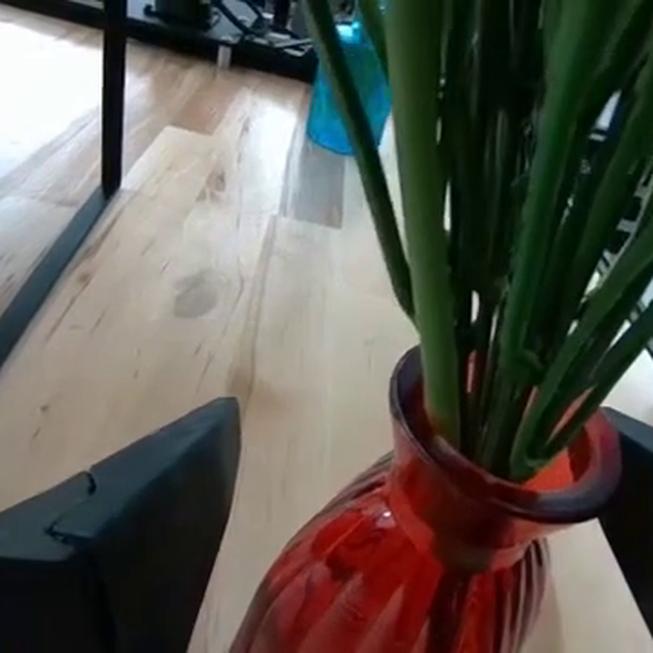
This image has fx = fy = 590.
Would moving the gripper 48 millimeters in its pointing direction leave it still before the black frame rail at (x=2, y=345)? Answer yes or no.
yes
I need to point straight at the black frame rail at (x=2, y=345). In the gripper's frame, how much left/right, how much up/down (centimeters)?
14.4 centimeters left and 2.3 centimeters down
